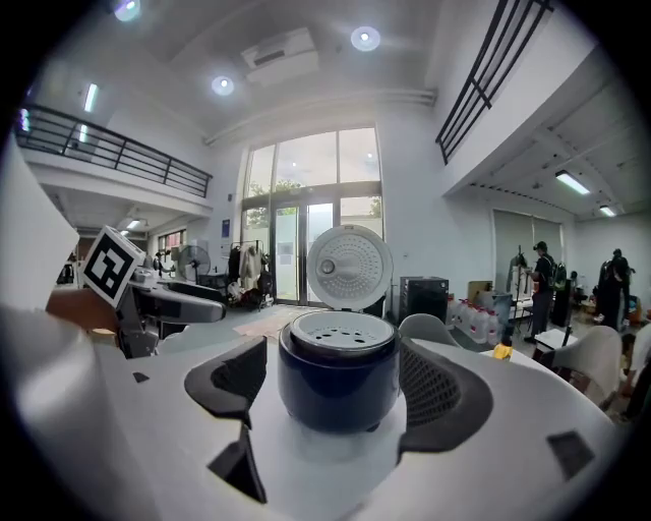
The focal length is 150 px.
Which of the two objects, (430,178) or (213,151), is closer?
(430,178)

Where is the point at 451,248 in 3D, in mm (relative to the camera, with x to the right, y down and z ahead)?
(3603, -480, 3798)

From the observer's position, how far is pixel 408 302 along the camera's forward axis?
2.853 m

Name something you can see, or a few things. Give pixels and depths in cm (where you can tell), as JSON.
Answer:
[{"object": "cooker", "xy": [338, 385], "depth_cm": 28.2}, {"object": "tray", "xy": [344, 332]}]

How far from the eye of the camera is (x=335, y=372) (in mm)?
286

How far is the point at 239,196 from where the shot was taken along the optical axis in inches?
219.77

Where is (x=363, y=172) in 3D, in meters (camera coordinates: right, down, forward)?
(1.205, -3.121, 4.664)

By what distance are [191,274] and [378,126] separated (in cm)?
863.1

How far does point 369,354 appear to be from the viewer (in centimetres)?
32.9

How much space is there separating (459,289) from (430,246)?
1598 mm

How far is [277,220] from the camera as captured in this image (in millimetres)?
5512

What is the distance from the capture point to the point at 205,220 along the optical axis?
577.9 cm

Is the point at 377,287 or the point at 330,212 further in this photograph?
the point at 330,212

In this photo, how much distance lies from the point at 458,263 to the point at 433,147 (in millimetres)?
3782

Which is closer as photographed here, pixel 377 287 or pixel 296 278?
pixel 377 287

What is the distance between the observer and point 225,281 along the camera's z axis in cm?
525.3

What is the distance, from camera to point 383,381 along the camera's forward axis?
1.022 feet

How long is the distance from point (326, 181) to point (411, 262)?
12.570 ft
